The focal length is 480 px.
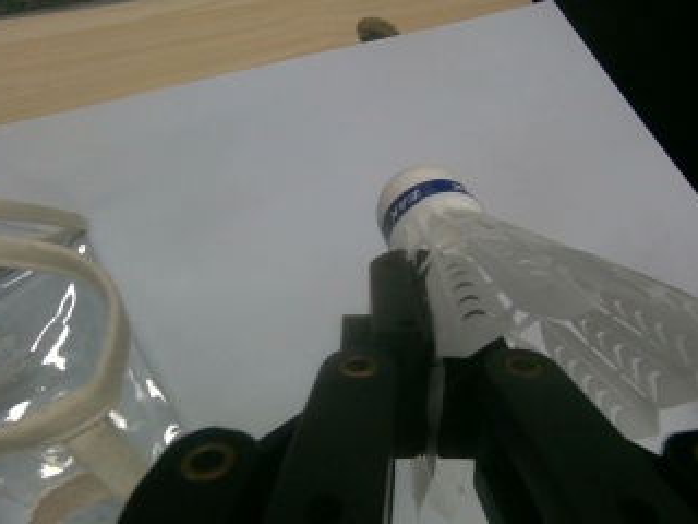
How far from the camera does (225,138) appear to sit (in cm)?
36.1

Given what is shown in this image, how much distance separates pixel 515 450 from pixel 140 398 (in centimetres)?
27.3

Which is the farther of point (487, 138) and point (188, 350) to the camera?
point (487, 138)

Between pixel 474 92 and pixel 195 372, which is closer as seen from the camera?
pixel 195 372

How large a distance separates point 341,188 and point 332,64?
0.12 meters

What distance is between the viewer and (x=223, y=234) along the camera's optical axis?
0.34 metres

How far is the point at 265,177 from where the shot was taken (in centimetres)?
36.0

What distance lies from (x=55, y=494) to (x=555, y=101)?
1.748 ft

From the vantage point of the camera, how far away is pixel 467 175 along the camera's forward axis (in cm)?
42.6

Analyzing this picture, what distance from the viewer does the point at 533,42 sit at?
1.723 feet

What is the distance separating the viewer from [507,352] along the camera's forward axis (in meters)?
0.08

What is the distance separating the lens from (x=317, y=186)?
1.221 ft

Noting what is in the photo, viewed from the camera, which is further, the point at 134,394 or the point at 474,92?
the point at 474,92

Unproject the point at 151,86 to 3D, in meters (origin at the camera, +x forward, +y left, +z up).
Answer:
(0.380, 0.157, 0.140)

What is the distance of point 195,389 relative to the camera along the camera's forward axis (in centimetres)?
29.6

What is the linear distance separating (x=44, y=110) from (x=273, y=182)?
0.558 feet

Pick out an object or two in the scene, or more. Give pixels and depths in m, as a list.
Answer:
- white table sheet (260, 206): 0.352 m

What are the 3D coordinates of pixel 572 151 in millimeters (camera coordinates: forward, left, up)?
(482, -232, 114)
